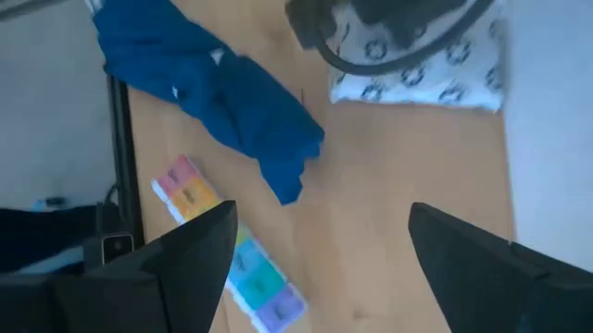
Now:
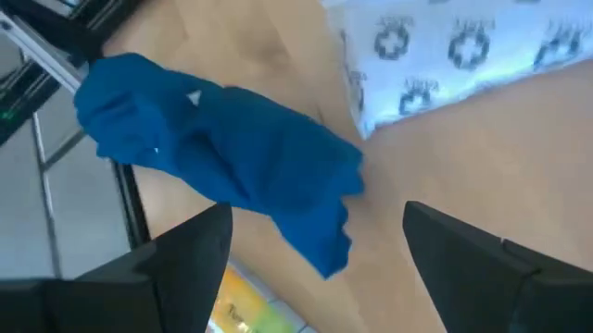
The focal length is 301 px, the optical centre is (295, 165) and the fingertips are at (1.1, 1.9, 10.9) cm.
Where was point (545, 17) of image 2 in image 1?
[453, 74]
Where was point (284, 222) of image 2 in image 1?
[265, 165]
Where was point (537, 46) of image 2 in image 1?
[443, 89]
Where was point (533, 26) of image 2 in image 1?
[447, 77]
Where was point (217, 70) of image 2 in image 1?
[232, 34]
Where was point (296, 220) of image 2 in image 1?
[272, 166]
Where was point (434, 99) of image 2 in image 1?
[383, 96]
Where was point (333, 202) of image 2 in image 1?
[298, 160]
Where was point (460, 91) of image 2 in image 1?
[398, 98]
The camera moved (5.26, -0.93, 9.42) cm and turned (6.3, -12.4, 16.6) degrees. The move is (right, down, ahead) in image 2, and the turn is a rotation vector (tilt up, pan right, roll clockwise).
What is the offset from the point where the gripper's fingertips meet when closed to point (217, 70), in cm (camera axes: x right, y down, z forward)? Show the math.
In image 1: (232, 34)
Lens distortion: small
Corrected for the turn = (232, 34) rotated by (-6.3, 12.4, -16.6) degrees = (271, 87)
Parallax in x = 271 − 217 = 54 px
Pixels from centre = 271 − 295 = -24 px
Depth = (focal length × move right − pixels from centre × move ahead) ÷ parallax = (301 × 5.26 − (-24) × 9.42) ÷ 54 = (1583.26 − (-226.08)) ÷ 54 = 1809.34 ÷ 54 = 33.5 cm
Right of the camera = (x − centre x) × depth ÷ focal length = (217 − 295) × 33.5 ÷ 301 = -8.7 cm
Down from the camera = (y − centre y) × depth ÷ focal length = (70 − 165) × 33.5 ÷ 301 = -10.6 cm
Offset = (right, down, depth) − fingertips = (-8.7, -10.6, 33.5) − (1.1, 1.9, 10.9) = (-9.8, -12.5, 22.6) cm
If I closed now, would that point be between the fingertips? no
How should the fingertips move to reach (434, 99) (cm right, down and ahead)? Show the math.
In image 1: (383, 96)
Lens distortion: small
Corrected for the turn = (383, 96) rotated by (-6.3, 12.4, -16.6) degrees = (435, 92)
Parallax in y = 92 − 99 = -7 px, too small to triangulate
Depth ≈ 20.5 cm
Right of the camera = (x − centre x) × depth ÷ focal length = (434 − 295) × 20.5 ÷ 301 = 9.5 cm
Down from the camera = (y − centre y) × depth ÷ focal length = (99 − 165) × 20.5 ÷ 301 = -4.5 cm
Offset = (right, down, depth) − fingertips = (9.5, -4.5, 20.5) − (1.1, 1.9, 10.9) = (8.4, -6.4, 9.6) cm
If I closed now, would that point be between the fingertips? no
